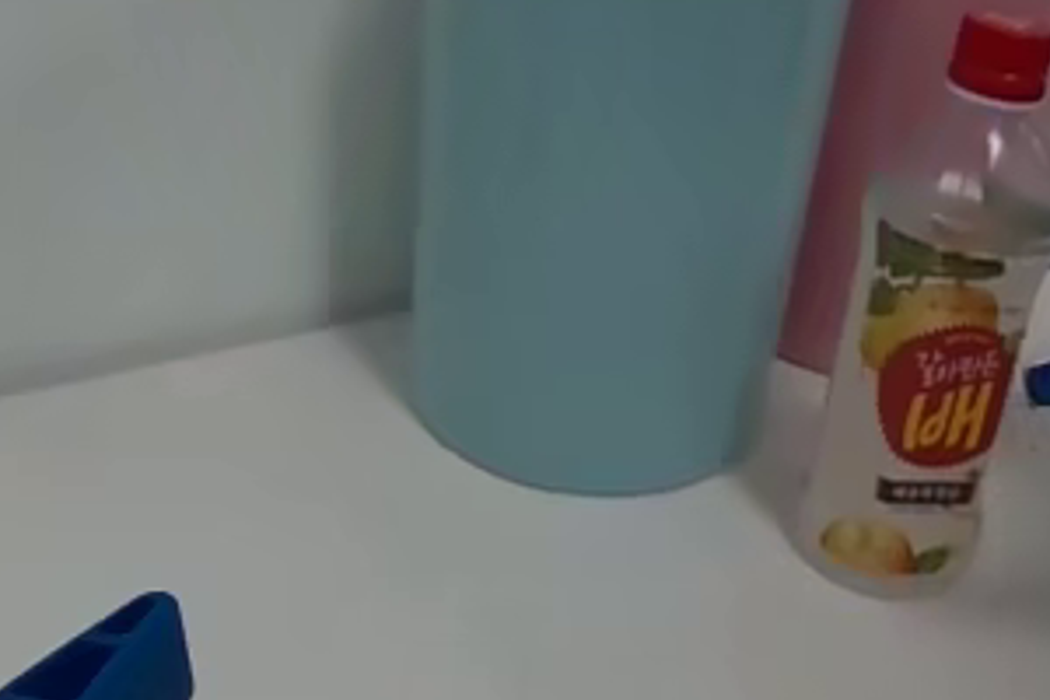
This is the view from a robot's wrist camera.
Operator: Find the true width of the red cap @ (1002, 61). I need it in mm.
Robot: 29 mm
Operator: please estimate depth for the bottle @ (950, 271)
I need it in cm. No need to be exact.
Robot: 42 cm
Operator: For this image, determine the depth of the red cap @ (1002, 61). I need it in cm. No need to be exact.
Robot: 41 cm
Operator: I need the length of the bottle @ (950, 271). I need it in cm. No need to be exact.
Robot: 19 cm
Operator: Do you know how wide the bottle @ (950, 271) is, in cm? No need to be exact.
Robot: 6 cm
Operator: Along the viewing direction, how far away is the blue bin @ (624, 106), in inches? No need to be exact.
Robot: 17 in
